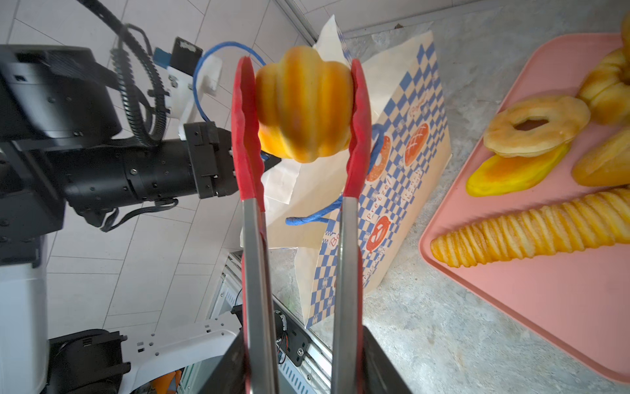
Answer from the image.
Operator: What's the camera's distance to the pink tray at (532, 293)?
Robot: Approx. 0.309 m
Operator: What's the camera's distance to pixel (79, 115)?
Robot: Approx. 0.176 m
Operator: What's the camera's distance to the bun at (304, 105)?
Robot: Approx. 0.111 m
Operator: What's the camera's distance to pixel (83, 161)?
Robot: Approx. 0.193 m
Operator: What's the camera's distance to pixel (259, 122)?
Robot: Approx. 0.118 m
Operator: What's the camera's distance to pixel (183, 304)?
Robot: Approx. 0.739 m
